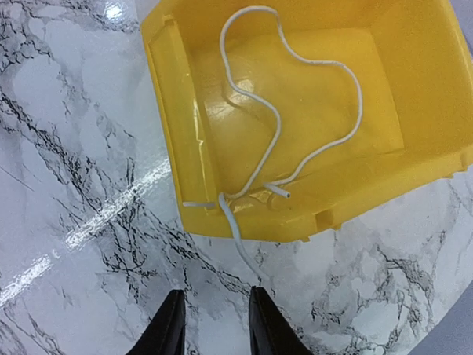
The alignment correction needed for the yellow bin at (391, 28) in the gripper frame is 13 centimetres to the right and 11 centimetres up.
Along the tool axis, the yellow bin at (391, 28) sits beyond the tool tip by 12 centimetres.
